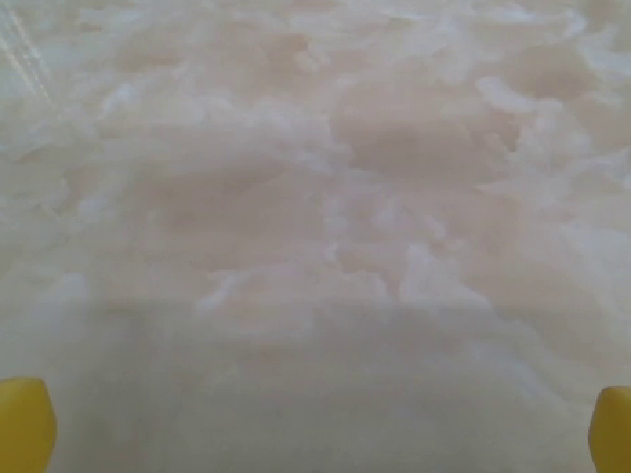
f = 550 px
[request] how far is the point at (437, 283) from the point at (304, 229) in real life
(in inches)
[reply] 1.8 inches
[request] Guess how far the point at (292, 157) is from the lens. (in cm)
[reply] 20.0 centimeters
